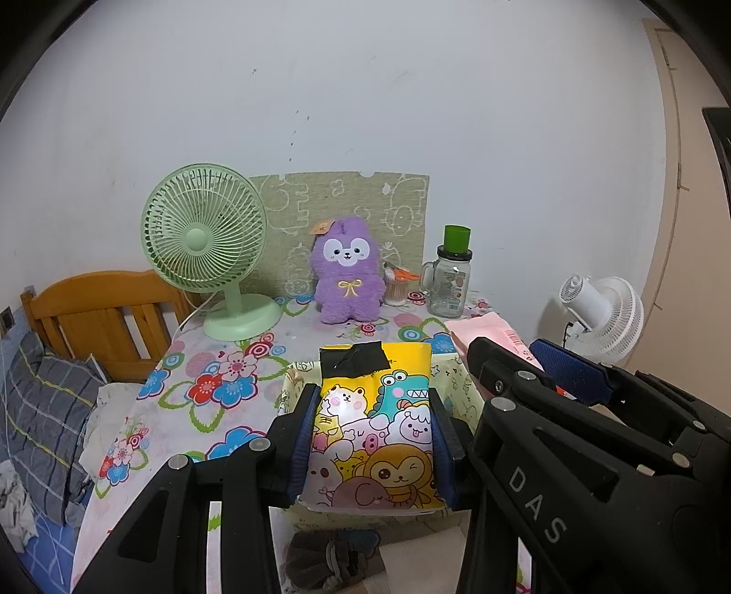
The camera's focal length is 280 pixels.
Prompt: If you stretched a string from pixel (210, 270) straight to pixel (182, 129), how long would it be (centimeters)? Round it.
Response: ~39 centimeters.

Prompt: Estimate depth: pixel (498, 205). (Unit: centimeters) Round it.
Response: ~61 centimeters.

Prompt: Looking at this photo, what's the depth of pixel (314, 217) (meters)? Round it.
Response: ~0.58 meters.

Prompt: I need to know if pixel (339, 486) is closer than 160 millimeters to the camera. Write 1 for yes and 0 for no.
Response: 1

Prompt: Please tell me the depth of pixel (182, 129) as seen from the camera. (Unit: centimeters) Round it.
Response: ~42 centimeters.

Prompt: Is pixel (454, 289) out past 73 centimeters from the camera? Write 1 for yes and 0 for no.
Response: 0

